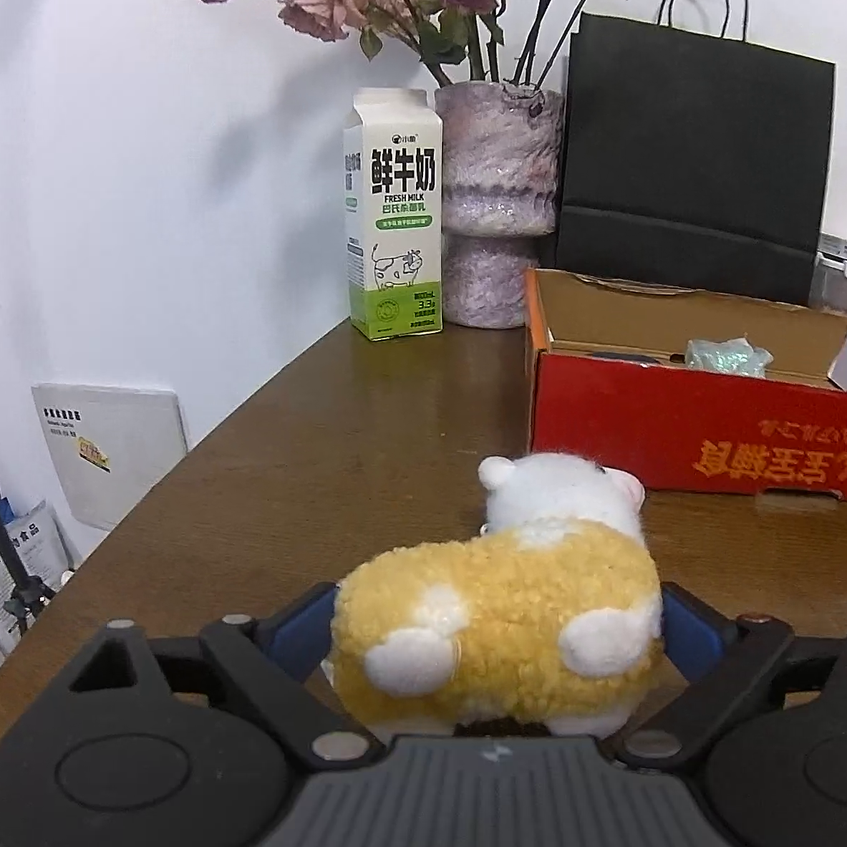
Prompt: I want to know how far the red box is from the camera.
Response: Roughly 24.7 centimeters.

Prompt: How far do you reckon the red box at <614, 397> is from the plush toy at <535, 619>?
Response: Roughly 14.7 centimeters.

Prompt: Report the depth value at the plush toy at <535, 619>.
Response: Roughly 12.5 centimeters.

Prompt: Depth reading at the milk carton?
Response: Roughly 38.6 centimeters.

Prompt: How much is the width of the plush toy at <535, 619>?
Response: Roughly 8.4 centimeters.

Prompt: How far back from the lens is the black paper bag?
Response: Roughly 40.2 centimeters.

